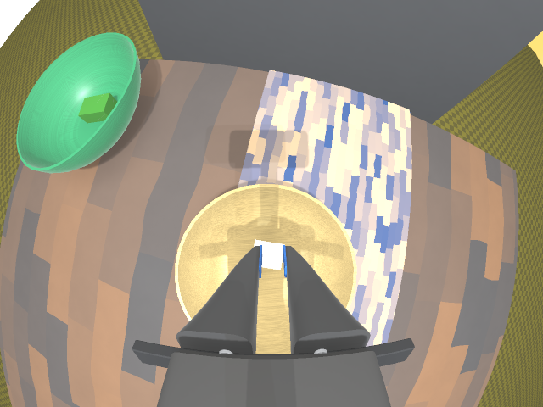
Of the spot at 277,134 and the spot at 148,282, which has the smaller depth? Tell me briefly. The spot at 148,282 is closest.
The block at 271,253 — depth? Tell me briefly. 8.4 in.
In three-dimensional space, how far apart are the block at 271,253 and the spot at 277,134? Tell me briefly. Just about 5.4 in.
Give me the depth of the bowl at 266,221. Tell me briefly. 9.5 in, roughly.
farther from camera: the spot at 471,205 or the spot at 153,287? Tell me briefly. The spot at 471,205 is further.
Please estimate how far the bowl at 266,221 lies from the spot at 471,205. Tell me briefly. I'd say 11.8 in.
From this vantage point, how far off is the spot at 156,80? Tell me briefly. Maybe 10.9 in.
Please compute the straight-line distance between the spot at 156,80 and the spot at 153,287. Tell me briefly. Around 10.5 in, point to point.
